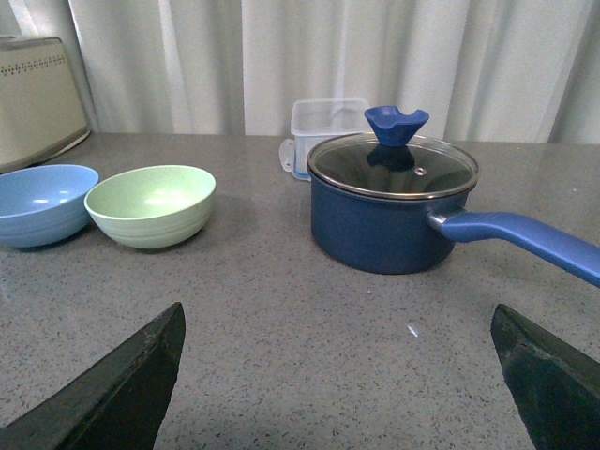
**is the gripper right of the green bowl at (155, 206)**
Yes.

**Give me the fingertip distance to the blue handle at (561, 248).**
20.7 centimetres.

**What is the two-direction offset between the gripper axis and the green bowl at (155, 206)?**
18.8 centimetres to the left, 13.6 centimetres down.

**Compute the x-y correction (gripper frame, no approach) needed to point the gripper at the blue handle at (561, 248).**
15.7 centimetres to the right, 5.8 centimetres down.

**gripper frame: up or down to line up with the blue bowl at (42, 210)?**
Down.

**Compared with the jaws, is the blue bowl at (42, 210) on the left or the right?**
Left.

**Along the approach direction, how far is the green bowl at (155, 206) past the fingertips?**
33.5 centimetres.

